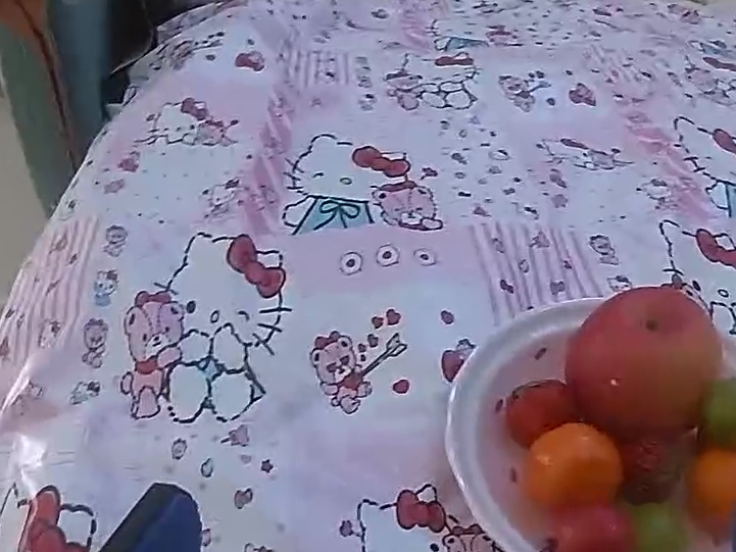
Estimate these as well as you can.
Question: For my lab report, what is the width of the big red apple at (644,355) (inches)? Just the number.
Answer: 3.0

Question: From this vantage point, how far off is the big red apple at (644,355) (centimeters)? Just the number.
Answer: 28.5

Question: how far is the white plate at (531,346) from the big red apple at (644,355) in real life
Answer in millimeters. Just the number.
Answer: 78

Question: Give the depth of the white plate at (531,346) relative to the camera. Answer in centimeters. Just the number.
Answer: 34.7

